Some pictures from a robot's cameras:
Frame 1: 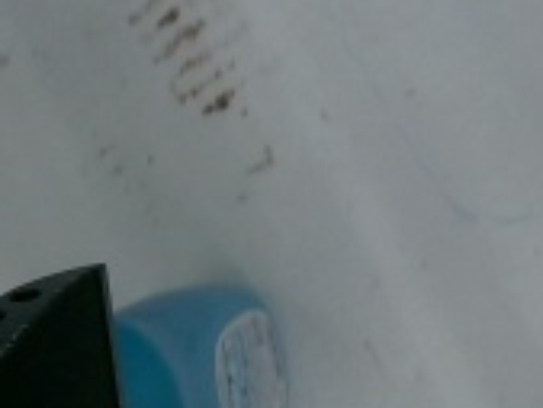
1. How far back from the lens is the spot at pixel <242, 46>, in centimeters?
32.3
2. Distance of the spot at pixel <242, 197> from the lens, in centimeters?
31.7
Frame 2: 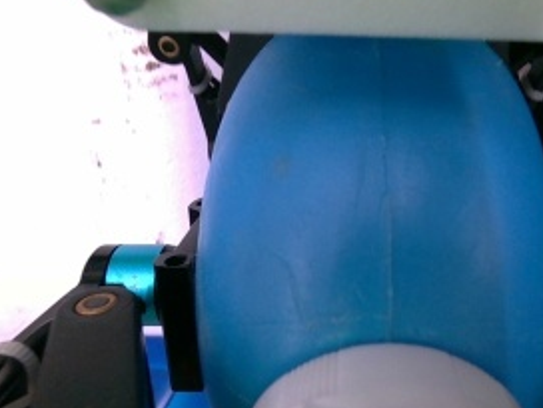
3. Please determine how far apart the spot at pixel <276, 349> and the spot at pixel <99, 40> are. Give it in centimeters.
30.9
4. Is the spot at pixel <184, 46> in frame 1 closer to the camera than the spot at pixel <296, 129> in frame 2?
No.
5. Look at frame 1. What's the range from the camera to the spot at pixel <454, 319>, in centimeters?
29.7
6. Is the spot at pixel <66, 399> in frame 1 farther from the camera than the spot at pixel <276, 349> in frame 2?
Yes.
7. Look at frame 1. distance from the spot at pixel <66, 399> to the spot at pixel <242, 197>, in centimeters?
23.2
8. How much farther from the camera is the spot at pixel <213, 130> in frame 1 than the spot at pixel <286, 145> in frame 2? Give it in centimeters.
25.5
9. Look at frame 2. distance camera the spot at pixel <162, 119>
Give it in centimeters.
32.4
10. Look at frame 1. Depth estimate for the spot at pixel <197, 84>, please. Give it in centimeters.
32.5
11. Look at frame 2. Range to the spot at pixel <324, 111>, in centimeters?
6.6
